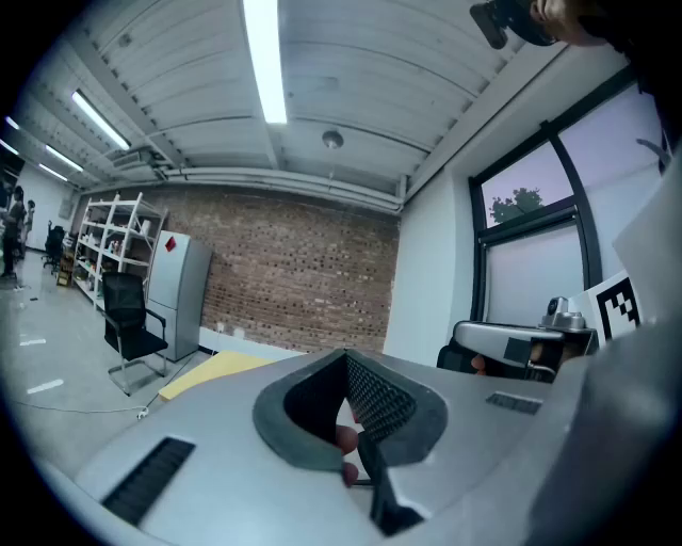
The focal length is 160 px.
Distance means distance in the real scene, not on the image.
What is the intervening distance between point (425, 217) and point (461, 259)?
0.721m

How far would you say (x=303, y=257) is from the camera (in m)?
2.060

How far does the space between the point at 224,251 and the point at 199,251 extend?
361 mm

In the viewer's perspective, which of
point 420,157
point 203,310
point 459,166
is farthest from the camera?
point 203,310

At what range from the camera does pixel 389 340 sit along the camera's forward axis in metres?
1.974

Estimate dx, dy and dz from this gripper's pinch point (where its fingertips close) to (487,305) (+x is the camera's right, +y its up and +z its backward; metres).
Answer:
(1.163, -0.227, -0.927)

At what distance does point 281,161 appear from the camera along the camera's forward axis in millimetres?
1813

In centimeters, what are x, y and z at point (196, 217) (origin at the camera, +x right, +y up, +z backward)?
(-220.2, 81.4, -186.3)

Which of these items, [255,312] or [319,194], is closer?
[255,312]

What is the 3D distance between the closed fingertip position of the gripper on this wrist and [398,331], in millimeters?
1950

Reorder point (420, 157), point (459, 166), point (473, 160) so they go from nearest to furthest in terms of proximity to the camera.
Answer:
point (473, 160) → point (459, 166) → point (420, 157)

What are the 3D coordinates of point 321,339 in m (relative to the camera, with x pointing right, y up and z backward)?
(-0.284, -0.891, -1.987)

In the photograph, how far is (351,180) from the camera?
2179mm

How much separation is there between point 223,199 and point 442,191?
9.341ft

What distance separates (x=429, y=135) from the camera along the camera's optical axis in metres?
1.202

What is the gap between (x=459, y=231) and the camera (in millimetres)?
1172

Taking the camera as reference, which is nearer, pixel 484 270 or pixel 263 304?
pixel 484 270

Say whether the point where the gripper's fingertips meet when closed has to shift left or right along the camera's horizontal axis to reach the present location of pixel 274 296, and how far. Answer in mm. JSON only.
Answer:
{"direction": "left", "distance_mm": 886}

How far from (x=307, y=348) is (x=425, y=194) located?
7.900 feet

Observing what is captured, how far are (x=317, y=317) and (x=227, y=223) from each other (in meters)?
1.808

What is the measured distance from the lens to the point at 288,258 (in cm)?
202.8

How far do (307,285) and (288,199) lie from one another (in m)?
1.230

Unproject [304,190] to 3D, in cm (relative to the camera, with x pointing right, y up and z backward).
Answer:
(-51.8, 107.7, -198.6)

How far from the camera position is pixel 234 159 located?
1.832m

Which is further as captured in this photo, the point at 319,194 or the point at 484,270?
the point at 319,194

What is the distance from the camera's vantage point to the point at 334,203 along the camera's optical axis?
2.200m

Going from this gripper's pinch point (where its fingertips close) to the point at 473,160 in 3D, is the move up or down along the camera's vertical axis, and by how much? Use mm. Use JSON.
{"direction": "up", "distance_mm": 1064}
